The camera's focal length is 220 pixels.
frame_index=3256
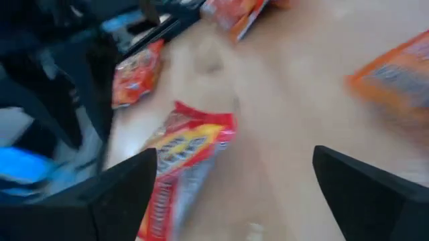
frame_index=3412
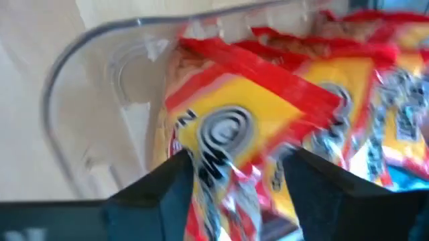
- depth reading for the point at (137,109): 16.9 cm
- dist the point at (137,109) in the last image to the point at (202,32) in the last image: 7.9 cm
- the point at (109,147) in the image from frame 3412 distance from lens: 17.0 cm
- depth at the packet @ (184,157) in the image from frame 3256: 17.9 cm
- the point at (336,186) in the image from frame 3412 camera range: 6.4 cm
